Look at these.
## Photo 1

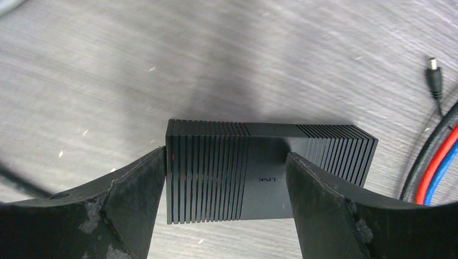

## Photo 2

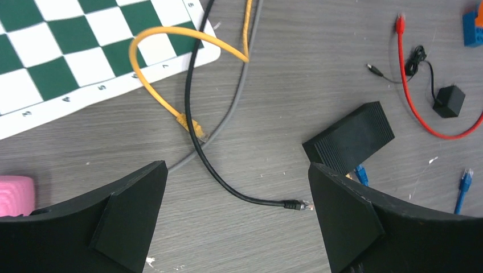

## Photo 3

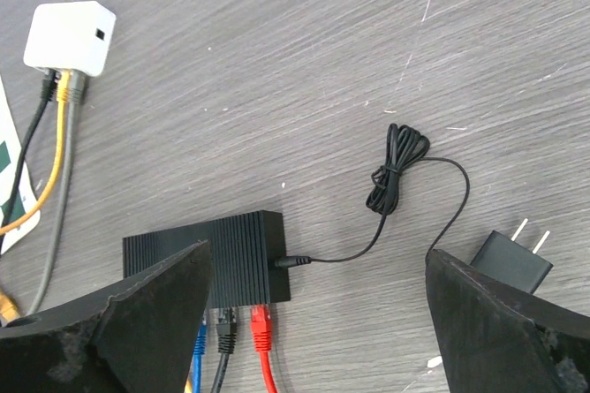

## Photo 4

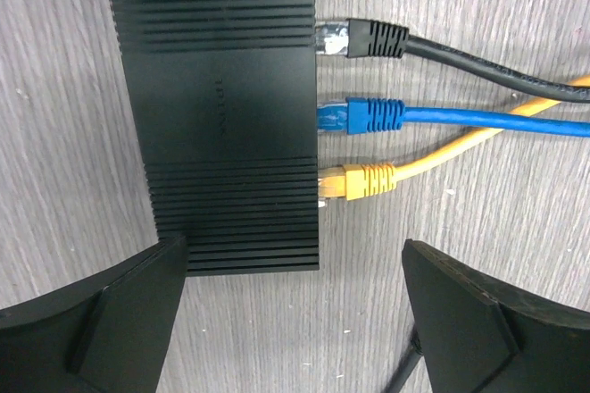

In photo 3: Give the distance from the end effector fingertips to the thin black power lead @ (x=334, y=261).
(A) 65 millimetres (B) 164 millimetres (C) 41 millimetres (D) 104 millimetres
(D)
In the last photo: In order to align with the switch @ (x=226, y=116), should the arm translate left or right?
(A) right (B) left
(B)
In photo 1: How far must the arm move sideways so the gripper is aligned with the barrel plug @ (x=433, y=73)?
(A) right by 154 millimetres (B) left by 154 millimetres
(A)
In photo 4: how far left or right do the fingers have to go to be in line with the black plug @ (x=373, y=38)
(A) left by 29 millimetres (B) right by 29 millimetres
(B)
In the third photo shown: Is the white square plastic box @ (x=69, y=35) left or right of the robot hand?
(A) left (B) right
(A)
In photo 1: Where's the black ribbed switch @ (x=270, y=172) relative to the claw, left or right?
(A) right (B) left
(A)
